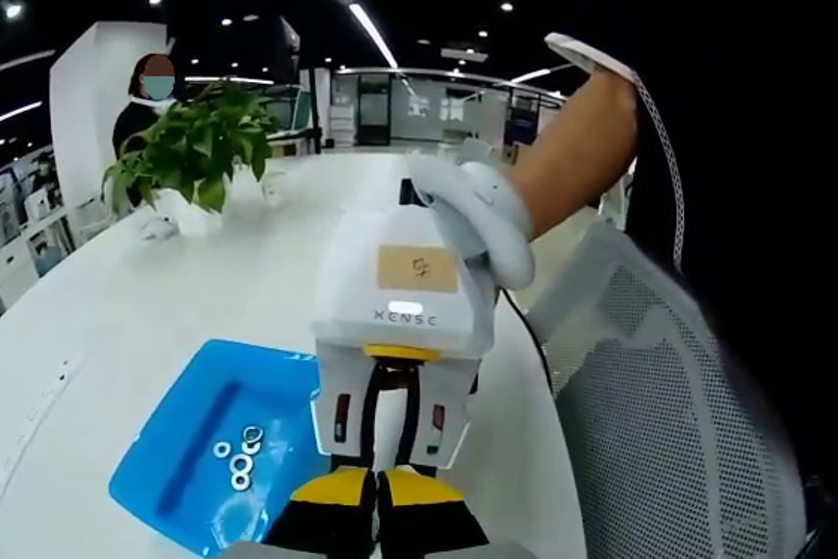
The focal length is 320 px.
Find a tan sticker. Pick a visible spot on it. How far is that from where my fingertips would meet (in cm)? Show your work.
Where the fingertips would meet: pixel (382, 475), depth ≈ 11.6 cm
Tan sticker: pixel (417, 268), depth ≈ 9.8 cm
Ahead = object depth − fingertip depth = 9.8 − 11.6 = -1.8 cm
Right of the fingertips ≈ 1.0 cm
Down from the fingertips ≈ -7.7 cm
Straight-line distance = √(ahead² + right² + down²) = √((-1.8)² + 1.0² + (-7.7)²) = 8.0 cm
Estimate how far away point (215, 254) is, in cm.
51.8
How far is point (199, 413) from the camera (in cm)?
23.8
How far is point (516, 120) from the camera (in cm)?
453.8
